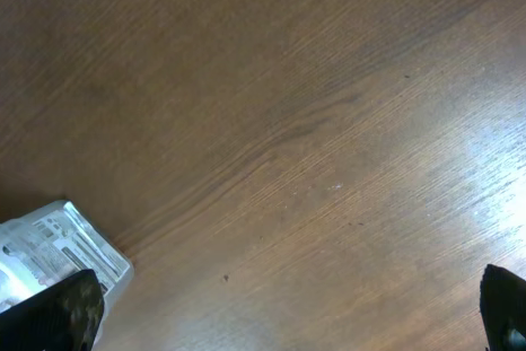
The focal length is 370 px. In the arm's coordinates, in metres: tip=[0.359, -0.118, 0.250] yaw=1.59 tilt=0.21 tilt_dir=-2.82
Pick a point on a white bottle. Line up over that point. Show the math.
White bottle: at (16, 255)
Spot straight below the gripper: (296, 132)
Error right in the picture ~ -0.223 m
Error up in the picture ~ -0.090 m
Picture right, in the arm's axes = (cos(yaw), sin(yaw)) = (cos(1.59), sin(1.59)) = (-0.019, 1.000)
Picture up, in the arm's axes = (-sin(yaw), cos(yaw)) = (-1.000, -0.019)
Move = error right * picture right + error up * picture up = -0.223 * (-0.019, 1.000) + (-0.090) * (-1.000, -0.019) = (0.094, -0.221) m
Target = tip + move = (0.359, -0.118) + (0.094, -0.221) = (0.453, -0.339) m
Distance to move = sqrt(0.094**2 + (-0.221)**2) = 0.240 m
Lined up to begin with (within 0.02 m)? 0.240 >= 0.02, so no
